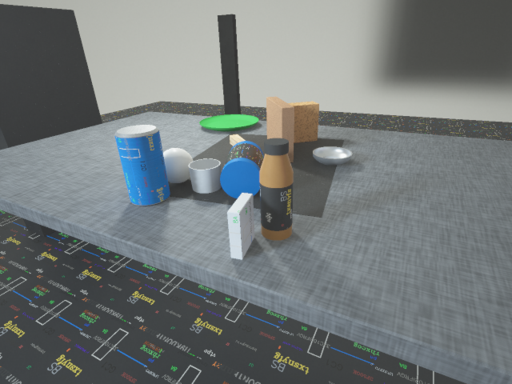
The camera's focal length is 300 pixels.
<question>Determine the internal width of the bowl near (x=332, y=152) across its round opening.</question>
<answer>3 inches</answer>
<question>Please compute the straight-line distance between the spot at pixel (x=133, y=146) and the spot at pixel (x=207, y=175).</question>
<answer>5 inches</answer>
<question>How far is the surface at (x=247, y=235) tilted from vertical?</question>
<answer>0°</answer>
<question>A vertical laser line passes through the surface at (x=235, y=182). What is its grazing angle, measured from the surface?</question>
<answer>0°</answer>
